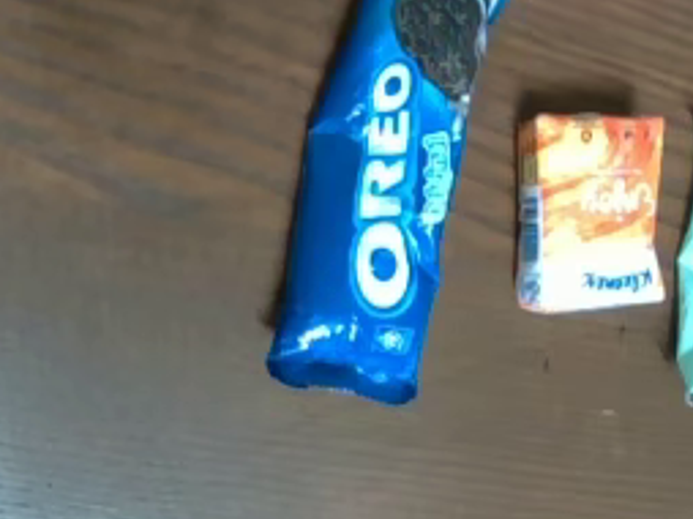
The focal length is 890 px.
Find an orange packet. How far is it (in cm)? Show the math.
Position in the image: (590, 157)
Opposite edges: (590, 116), (590, 307)
Apparent size = 307 - 116 = 191 px
Physical size ≈ 7.2 cm
Depth = focal length * physical size / apparent size = 890 * 7.2 / 191 = 33.5 cm
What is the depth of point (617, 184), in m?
0.332
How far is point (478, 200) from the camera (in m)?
0.351
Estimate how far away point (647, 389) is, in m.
0.381
